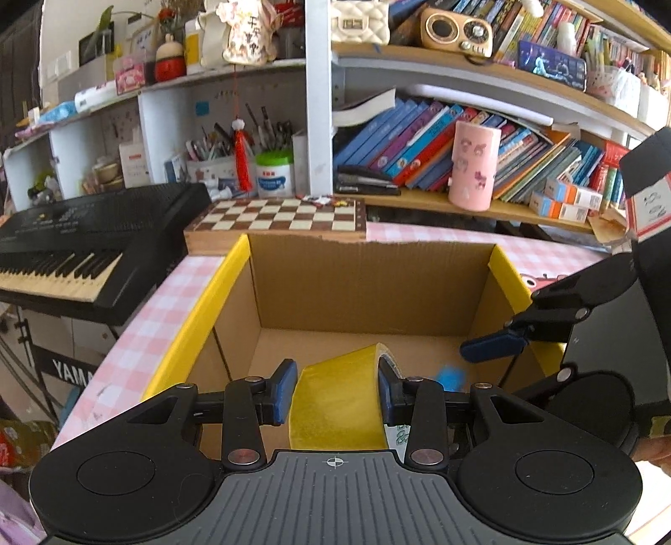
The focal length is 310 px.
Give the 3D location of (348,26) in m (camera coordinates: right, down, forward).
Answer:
(0.020, -0.434, 0.381)

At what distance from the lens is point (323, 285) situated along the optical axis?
29.8cm

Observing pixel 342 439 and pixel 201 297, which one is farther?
pixel 201 297

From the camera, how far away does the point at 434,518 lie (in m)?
0.042

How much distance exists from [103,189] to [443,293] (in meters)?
0.946

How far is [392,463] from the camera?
2.27 inches

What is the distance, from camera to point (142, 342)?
313mm

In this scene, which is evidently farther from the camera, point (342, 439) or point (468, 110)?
point (468, 110)

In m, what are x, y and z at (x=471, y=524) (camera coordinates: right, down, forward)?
(0.023, 0.041, 0.039)

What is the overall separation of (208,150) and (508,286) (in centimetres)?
72.9

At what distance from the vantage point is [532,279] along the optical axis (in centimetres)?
42.4

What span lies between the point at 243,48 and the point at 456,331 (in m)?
0.532

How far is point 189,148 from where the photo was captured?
64.6 cm

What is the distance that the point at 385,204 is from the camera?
1.883 feet

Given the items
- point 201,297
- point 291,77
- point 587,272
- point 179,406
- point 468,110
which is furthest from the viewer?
point 291,77

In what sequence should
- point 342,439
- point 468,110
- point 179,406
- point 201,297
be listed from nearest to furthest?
point 179,406 → point 342,439 → point 201,297 → point 468,110

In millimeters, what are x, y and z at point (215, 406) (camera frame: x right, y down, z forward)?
(-37, 36, 87)

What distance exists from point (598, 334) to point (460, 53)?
20.41 inches

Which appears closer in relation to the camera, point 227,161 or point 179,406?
point 179,406

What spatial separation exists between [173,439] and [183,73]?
0.694 metres

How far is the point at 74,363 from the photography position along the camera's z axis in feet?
2.282

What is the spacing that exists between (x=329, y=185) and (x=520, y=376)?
0.455 metres

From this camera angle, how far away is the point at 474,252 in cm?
26.4
